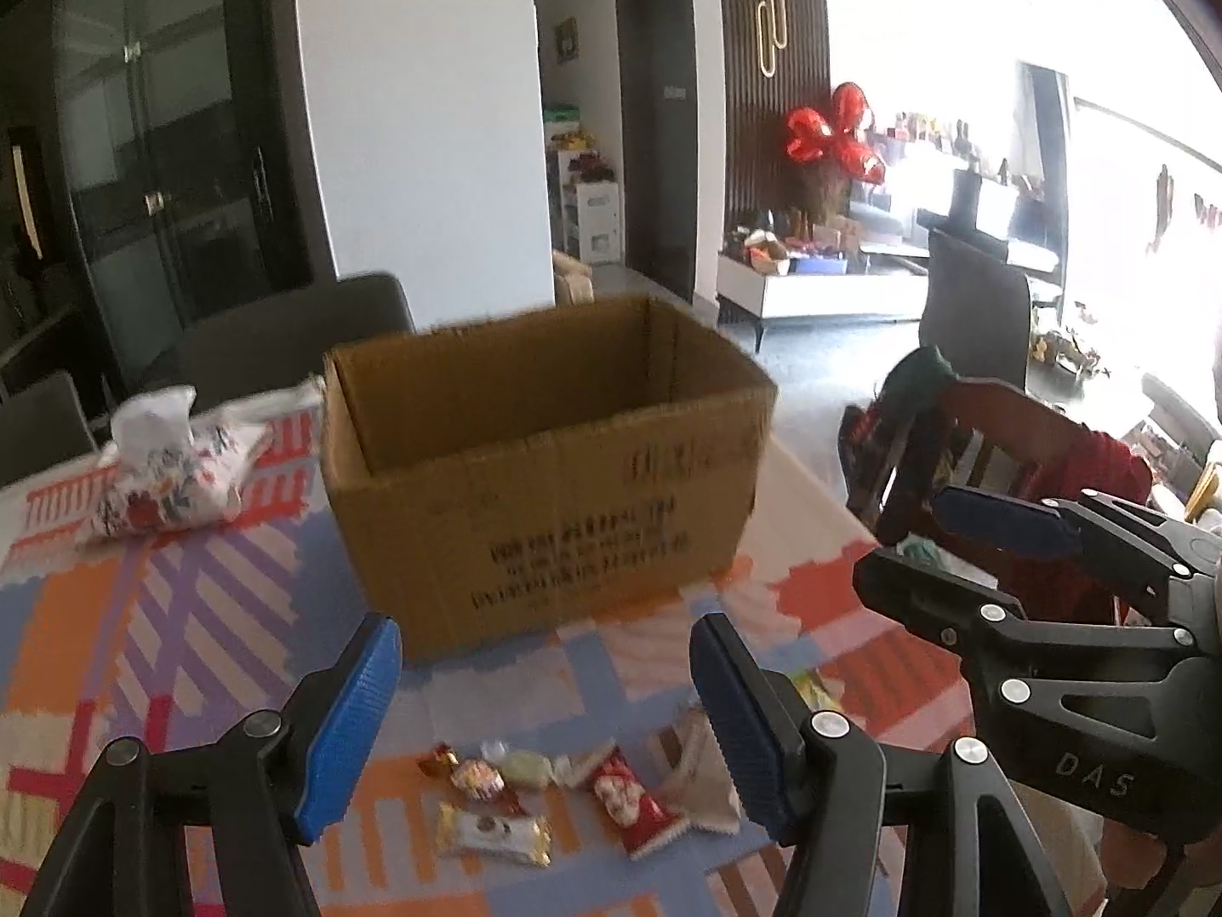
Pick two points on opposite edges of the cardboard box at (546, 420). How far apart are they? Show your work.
Actual size ≈ 19.9 cm
Opposite edges: (522, 315), (591, 611)
Size in pixels = √((591 − 522)² + (611 − 315)²) = 304 px
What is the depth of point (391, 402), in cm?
34.5
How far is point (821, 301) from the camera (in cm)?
213.3
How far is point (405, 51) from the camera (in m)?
0.924
